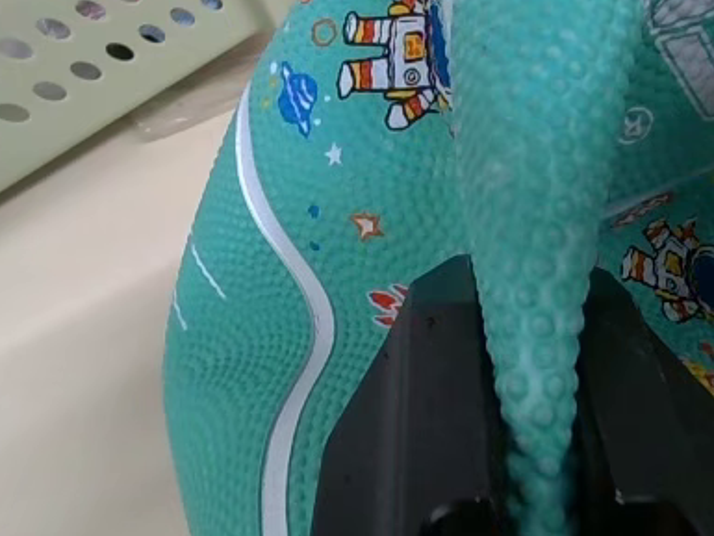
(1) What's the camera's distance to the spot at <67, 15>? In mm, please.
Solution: It's 292 mm away.
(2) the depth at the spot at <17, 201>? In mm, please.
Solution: Close to 319 mm.
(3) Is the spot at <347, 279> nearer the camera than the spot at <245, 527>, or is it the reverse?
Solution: The spot at <245, 527> sits closer.
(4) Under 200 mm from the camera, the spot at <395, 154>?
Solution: yes
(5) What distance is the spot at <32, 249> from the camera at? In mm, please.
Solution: 296 mm or so.
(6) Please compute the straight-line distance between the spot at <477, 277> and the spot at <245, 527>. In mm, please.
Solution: About 55 mm.
